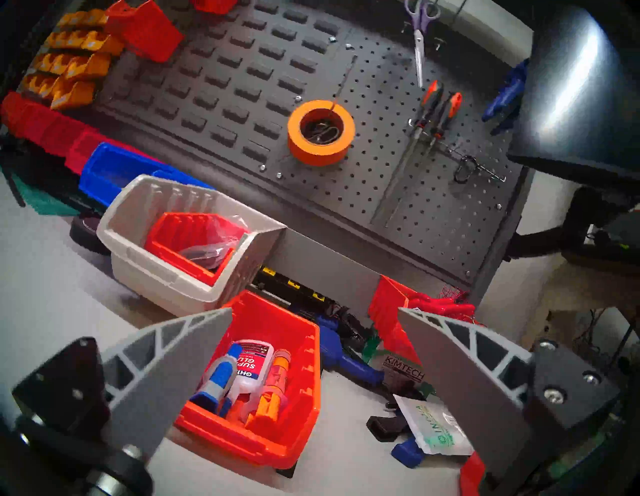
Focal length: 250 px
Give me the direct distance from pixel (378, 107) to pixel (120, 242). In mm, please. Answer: 474 millimeters
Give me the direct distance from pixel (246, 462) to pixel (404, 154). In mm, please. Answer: 485 millimeters
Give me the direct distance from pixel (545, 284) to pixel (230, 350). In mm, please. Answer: 803 millimeters
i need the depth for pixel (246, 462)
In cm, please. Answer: 15.6 centimeters
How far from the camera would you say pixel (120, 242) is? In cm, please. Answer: 21.7 centimeters
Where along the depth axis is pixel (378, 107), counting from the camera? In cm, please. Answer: 45.2 centimeters
